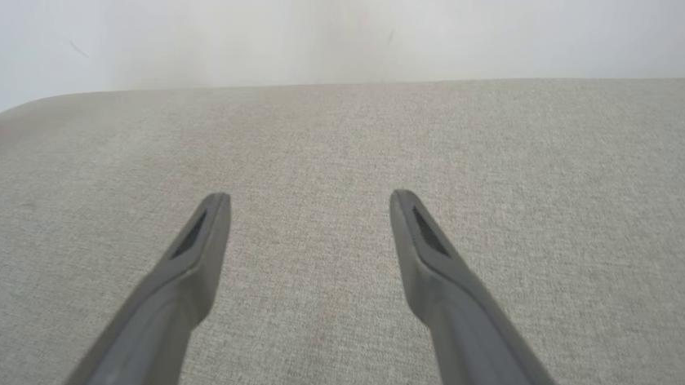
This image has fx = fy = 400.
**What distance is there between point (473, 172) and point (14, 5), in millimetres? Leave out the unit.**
881

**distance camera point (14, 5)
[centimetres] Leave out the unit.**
69.3

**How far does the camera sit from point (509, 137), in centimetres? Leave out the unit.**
28.9

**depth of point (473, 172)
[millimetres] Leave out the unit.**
260

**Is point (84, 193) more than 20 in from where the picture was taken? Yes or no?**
no

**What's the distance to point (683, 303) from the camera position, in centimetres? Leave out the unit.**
17.5

